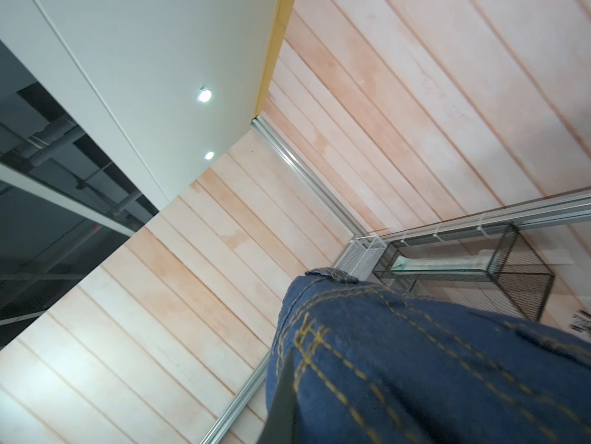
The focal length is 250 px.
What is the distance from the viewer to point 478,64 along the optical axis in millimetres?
360

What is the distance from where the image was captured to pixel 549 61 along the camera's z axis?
309 millimetres

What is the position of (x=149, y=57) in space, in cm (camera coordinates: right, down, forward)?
(-83.9, -89.2, 143.9)

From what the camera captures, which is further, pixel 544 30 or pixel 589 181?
pixel 589 181

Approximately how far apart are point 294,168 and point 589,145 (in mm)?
651

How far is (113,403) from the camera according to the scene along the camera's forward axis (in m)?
0.628

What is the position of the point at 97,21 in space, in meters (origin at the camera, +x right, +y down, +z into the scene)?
(-0.923, -0.880, 1.166)

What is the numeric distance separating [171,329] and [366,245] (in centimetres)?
60.7

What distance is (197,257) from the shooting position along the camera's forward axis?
0.736 m

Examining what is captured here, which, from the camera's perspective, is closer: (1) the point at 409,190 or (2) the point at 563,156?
(2) the point at 563,156

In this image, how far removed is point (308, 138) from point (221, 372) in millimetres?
671

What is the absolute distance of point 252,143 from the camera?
82.9cm

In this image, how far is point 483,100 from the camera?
1.258 ft

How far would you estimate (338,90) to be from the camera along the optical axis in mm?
558

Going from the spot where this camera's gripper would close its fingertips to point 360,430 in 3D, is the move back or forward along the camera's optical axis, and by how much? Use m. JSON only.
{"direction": "back", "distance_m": 0.037}

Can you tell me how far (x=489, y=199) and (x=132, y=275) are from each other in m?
0.868

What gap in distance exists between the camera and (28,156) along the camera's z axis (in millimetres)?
1779

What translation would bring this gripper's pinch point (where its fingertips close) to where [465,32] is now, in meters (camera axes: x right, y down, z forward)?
(0.244, -0.303, 0.251)

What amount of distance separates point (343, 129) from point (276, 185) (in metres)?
0.295

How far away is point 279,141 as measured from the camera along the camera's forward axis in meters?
0.822

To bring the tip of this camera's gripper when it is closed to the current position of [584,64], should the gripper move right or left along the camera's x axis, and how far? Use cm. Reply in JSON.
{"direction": "right", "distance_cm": 34.8}

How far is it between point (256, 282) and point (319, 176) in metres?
0.379

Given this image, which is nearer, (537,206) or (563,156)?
(563,156)

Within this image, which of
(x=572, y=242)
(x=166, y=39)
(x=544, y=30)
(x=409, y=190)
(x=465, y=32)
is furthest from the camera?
(x=166, y=39)

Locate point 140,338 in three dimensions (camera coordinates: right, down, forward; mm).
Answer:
(-405, 286, 665)

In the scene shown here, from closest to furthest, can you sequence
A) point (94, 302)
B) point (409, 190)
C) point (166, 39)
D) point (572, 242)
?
point (572, 242), point (409, 190), point (94, 302), point (166, 39)

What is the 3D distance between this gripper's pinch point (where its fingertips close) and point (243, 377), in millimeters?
728
